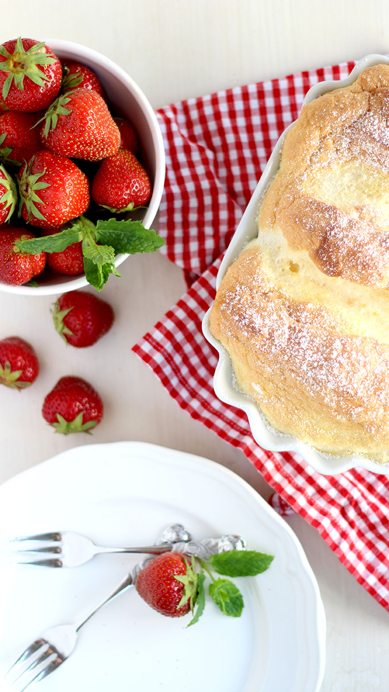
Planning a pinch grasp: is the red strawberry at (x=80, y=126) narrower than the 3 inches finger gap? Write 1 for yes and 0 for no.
1
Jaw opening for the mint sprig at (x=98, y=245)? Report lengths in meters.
About 0.039 meters
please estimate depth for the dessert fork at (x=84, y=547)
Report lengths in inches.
About 24.7 inches
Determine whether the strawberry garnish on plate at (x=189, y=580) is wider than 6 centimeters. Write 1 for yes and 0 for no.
0
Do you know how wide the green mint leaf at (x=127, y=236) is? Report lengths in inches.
About 0.7 inches
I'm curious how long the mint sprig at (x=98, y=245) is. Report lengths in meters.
About 0.081 meters
